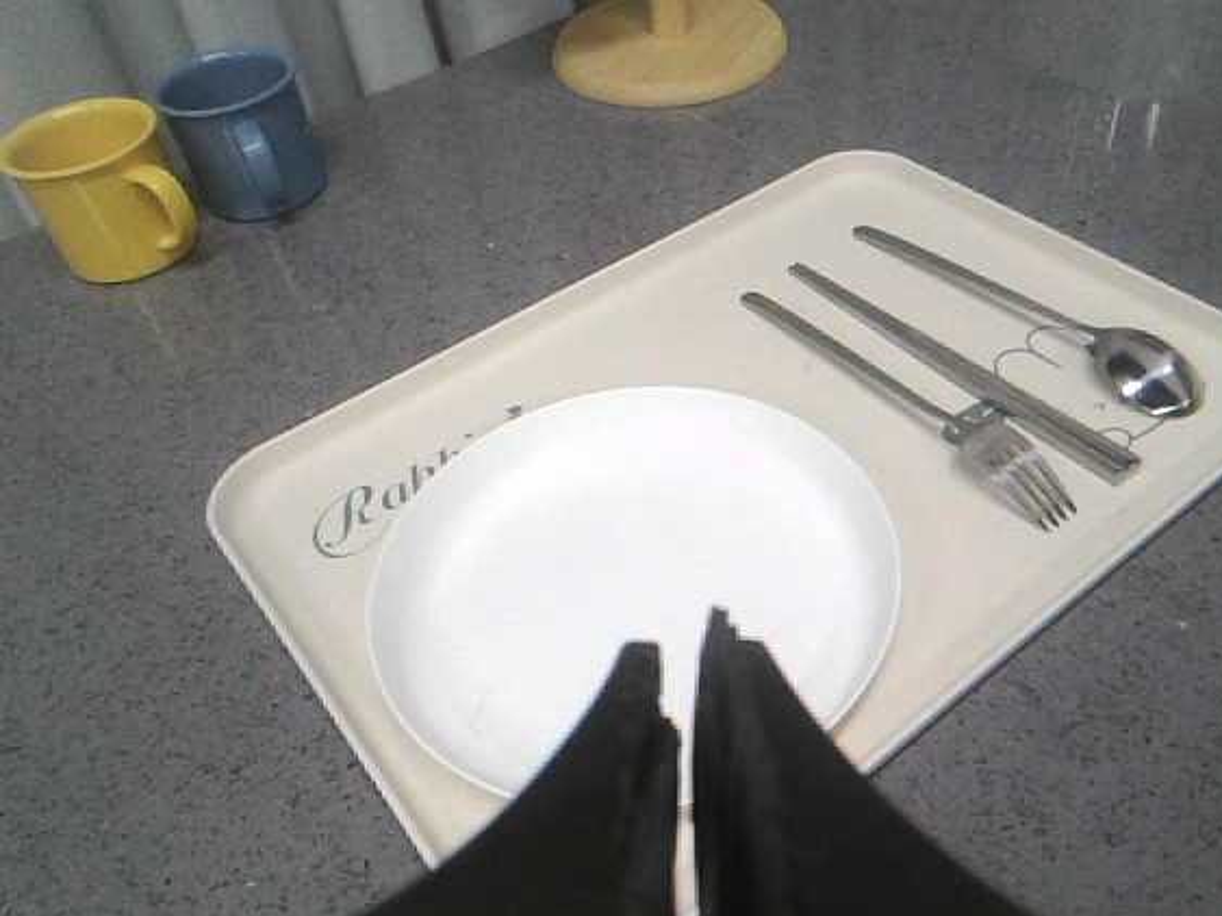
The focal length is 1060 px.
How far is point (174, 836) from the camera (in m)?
0.333
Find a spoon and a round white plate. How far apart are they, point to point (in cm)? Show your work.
Spoon: at (1144, 370), depth ≈ 43.0 cm
Round white plate: at (611, 515), depth ≈ 40.5 cm
Gap across the image ≈ 22.0 cm
Depth gap = 43.0 - 40.5 = 2.5 cm
Total distance = √(gap across the image² + depth gap²) = √(22.0² + 2.5²) = 22.1 cm
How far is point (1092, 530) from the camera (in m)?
0.385
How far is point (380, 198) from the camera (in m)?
0.592
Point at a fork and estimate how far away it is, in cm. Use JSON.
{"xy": [1001, 454], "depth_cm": 39.6}
